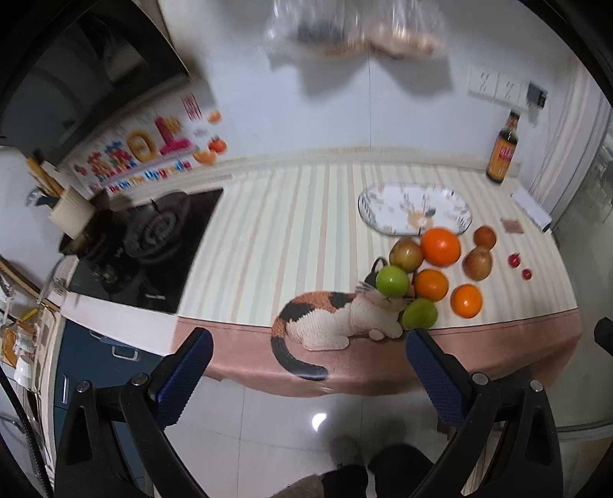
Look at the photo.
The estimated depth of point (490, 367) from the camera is 30.2 cm.
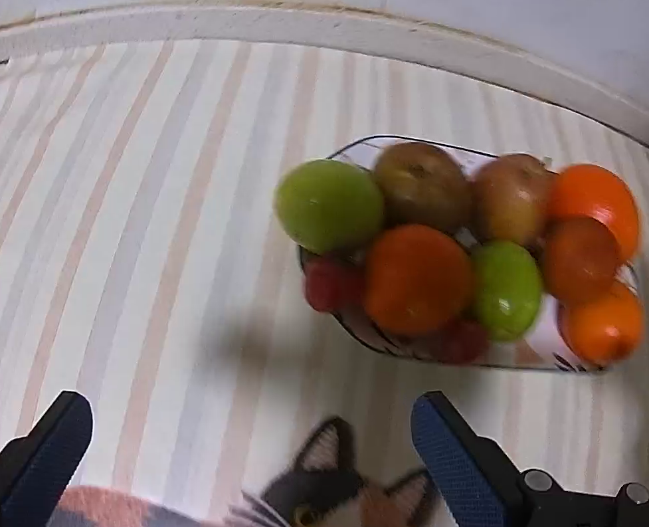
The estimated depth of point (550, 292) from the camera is 22.2 cm.
